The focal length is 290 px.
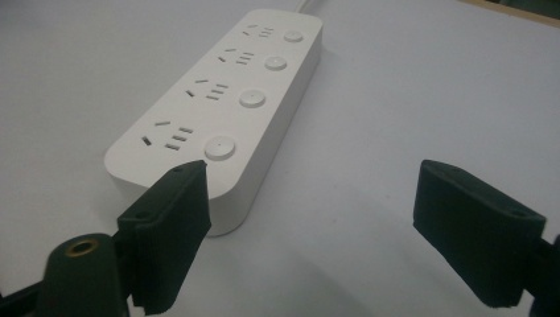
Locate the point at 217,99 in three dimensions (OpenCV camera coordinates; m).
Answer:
(-0.036, -0.034, 0.166)

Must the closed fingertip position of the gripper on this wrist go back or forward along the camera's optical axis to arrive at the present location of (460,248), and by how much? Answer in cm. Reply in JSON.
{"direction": "back", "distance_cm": 3.5}

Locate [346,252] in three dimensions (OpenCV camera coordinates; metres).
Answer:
(0.033, 0.046, 0.140)

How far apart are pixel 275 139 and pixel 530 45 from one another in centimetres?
31.0

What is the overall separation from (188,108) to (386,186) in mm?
122

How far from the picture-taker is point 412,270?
135 millimetres

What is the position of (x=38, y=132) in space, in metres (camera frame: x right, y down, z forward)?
(-0.158, -0.017, 0.186)

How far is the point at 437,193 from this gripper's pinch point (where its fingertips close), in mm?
47

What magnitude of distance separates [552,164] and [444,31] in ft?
0.624

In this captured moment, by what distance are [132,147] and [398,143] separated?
16.0cm

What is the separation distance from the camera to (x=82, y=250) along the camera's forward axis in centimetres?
6.1

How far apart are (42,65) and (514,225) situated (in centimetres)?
32.1

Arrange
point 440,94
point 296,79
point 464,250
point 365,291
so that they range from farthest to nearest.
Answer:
point 440,94, point 296,79, point 365,291, point 464,250

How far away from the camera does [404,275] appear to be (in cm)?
13.3

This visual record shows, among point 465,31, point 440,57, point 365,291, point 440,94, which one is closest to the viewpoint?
point 365,291

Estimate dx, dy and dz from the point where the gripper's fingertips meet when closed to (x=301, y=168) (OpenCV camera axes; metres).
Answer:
(0.005, 0.000, 0.062)

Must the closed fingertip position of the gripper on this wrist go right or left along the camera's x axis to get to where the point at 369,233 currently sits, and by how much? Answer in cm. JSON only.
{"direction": "right", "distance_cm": 3.7}

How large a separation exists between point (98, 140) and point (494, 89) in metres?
0.308

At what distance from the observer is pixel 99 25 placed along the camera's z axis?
0.291 meters

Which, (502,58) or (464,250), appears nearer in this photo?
(464,250)

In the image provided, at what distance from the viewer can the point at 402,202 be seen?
161 mm

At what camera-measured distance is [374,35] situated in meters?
0.298

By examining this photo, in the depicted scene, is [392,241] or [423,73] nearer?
[392,241]

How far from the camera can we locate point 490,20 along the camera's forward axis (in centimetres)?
33.6

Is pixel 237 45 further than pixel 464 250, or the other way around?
pixel 237 45

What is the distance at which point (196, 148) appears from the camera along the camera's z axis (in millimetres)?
140

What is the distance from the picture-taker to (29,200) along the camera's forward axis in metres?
0.152
